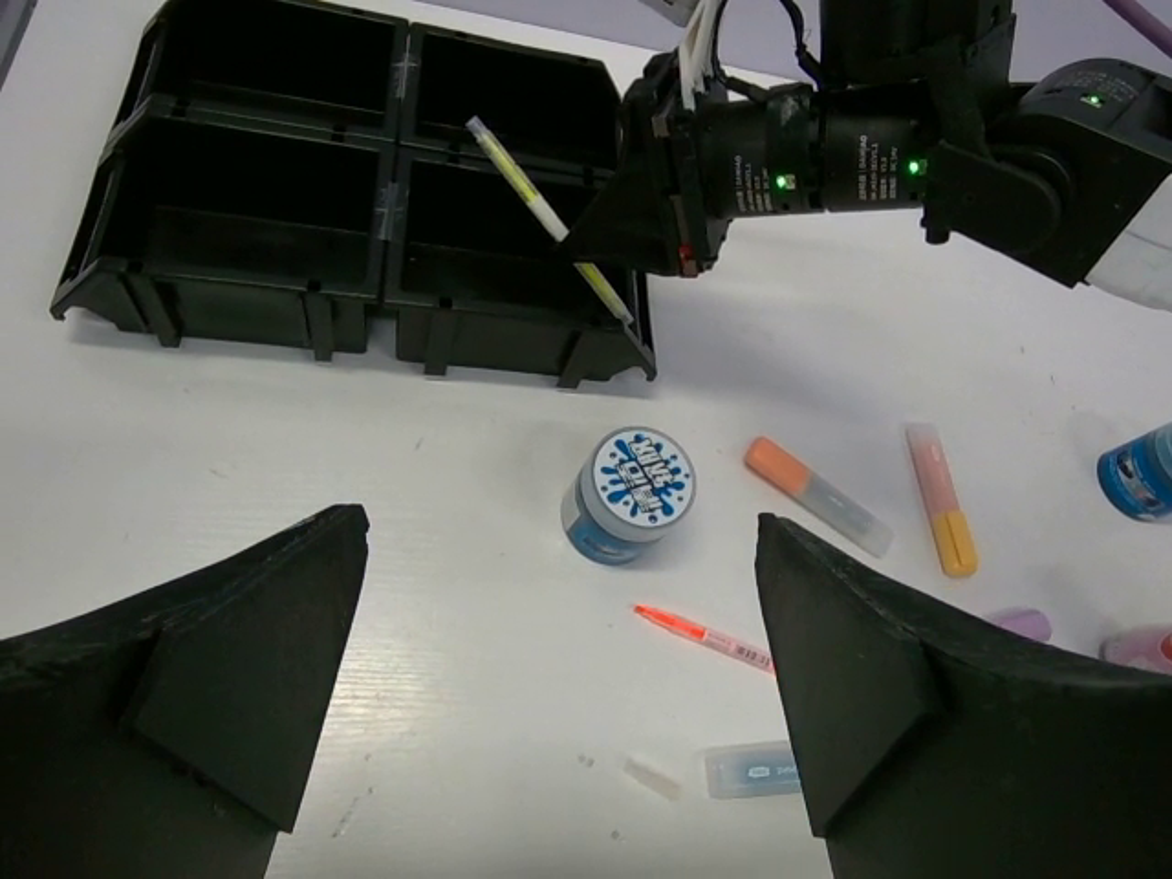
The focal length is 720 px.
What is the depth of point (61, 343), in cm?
42.1
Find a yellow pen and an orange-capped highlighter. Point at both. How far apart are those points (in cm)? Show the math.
Yellow pen: at (486, 138), depth ~ 40.9 cm
Orange-capped highlighter: at (949, 522), depth ~ 51.6 cm
Gap across the image ~ 39.4 cm
Depth gap = 51.6 - 40.9 = 10.7 cm
Total distance = sqrt(gap across the image**2 + depth gap**2) = sqrt(39.4**2 + 10.7**2) = 40.8 cm
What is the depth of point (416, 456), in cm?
44.8
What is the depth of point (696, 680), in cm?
43.5
